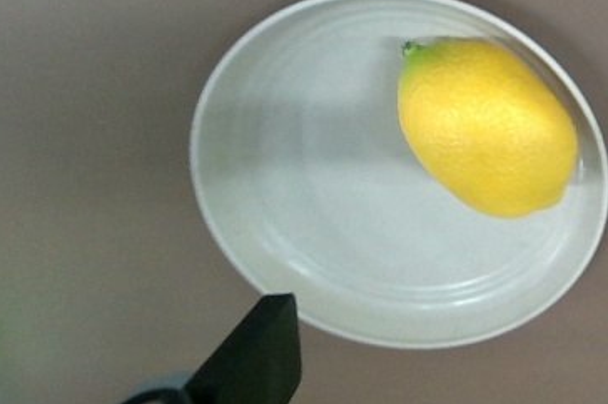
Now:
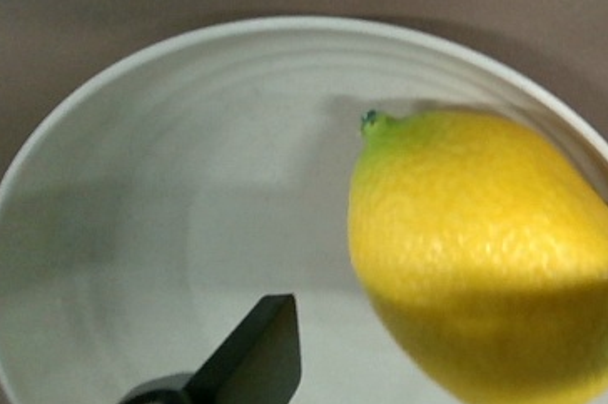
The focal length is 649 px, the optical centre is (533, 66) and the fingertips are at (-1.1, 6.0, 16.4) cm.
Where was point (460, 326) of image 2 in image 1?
[465, 158]
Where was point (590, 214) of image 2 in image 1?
[533, 92]
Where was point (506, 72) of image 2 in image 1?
[486, 15]
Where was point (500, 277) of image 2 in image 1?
[481, 127]
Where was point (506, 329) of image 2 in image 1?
[491, 158]
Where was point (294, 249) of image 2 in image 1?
[367, 134]
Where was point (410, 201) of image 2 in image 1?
[430, 88]
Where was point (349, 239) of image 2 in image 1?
[399, 116]
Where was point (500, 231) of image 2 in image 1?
[479, 101]
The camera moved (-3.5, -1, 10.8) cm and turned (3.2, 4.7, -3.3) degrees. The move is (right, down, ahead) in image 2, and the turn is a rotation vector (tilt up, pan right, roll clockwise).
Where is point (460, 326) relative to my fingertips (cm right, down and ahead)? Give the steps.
Match in image 1: (465, 158)
Lens distortion: small
With the camera's turn undone = (465, 158) rotated by (-3.2, -4.7, 3.3) degrees = (403, 191)
Disparity in y = 191 - 326 = -135 px
Pixels from centre = 191 - 66 = 125 px
Depth = (focal length × move down - pixels from centre × move ahead) / disparity = (649 × (-1) - 125 × 10.8) / (-135) = (-649 - 1350) / (-135) = -1999 / (-135) = 14.8 cm
Right of the camera = (x - centre x) × depth / focal length = (460 - 533) × 14.8 / 649 = -1.7 cm
Down from the camera = (y - centre y) × depth / focal length = (326 - 66) × 14.8 / 649 = 5.9 cm
Offset = (right, down, depth) - fingertips = (-1.7, 5.9, 14.8) - (-1.1, 6.0, 16.4) = (-0.6, -0.1, -1.6) cm
If I closed now, would that point be between the fingertips? yes
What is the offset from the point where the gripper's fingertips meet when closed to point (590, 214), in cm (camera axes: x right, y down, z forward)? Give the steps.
Match in image 1: (533, 92)
Lens distortion: small
With the camera's turn undone = (533, 92) rotated by (-3.2, -4.7, 3.3) degrees = (477, 127)
Disparity in x = 477 - 590 = -113 px
Pixels from centre = 477 - 533 = -56 px
Depth = (focal length × move right - pixels from centre × move ahead) / disparity = (649 × (-3.5) - (-56) × 10.8) / (-113) = (-2271.5 - (-604.8)) / (-113) = -1666.7 / (-113) = 14.7 cm
Right of the camera = (x - centre x) × depth / focal length = (590 - 533) × 14.7 / 649 = 1.3 cm
Down from the camera = (y - centre y) × depth / focal length = (214 - 66) × 14.7 / 649 = 3.4 cm
Offset = (right, down, depth) - fingertips = (1.3, 3.4, 14.7) - (-1.1, 6.0, 16.4) = (2.4, -2.6, -1.7) cm
If I closed now, would that point be between the fingertips? no
